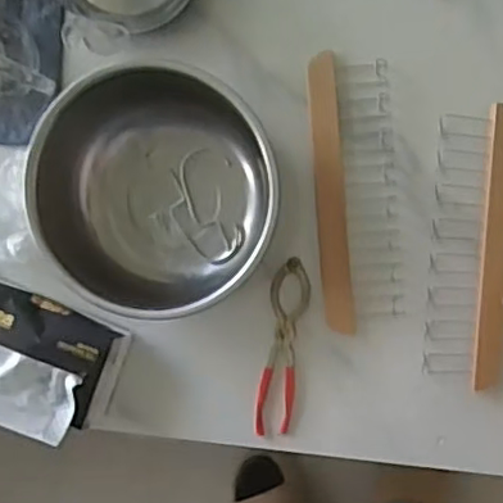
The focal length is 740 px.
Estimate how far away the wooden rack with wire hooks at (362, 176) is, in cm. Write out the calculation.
Edges: (332, 52), (351, 334)
True size ≈ 27.4 cm
Apparent size = sqrt((351 - 332)^2 + (334 - 52)^2) = 283 px
Depth = focal length * true size / apparent size = 740 * 27.4 / 283 = 71.6 cm
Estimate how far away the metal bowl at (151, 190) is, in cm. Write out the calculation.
Edges: (151, 64), (151, 320)
True size ≈ 24.1 cm
Apparent size = 320 - 64 = 256 px
Depth = focal length * true size / apparent size = 740 * 24.1 / 256 = 69.7 cm
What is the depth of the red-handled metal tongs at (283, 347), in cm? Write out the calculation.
Edges: (287, 258), (265, 436)
True size ≈ 17.9 cm
Apparent size = sqrt((287 - 265)^2 + (436 - 258)^2) = 179 px
Depth = focal length * true size / apparent size = 740 * 17.9 / 179 = 74.0 cm
